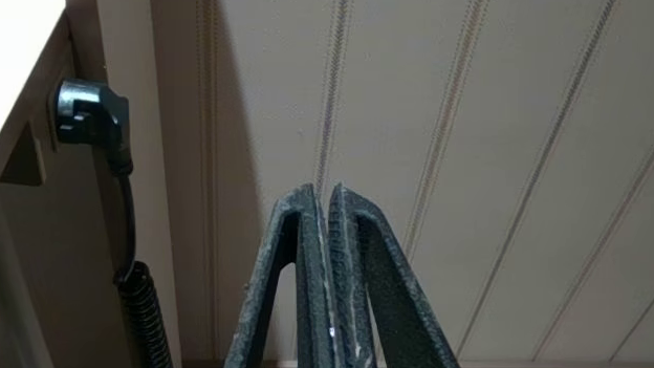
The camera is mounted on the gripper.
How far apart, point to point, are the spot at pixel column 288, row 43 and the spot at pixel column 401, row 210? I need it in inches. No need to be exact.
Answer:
Around 10 in, point to point.
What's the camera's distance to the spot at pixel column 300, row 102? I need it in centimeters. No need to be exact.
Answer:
The depth is 67 cm.
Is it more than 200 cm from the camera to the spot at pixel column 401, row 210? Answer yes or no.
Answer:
No.
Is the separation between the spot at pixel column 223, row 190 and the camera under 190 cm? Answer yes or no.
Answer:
Yes.
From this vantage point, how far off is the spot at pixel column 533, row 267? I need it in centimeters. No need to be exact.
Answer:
The spot at pixel column 533, row 267 sits about 87 cm away.
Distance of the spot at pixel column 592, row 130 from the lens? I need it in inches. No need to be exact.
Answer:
Looks like 28 in.
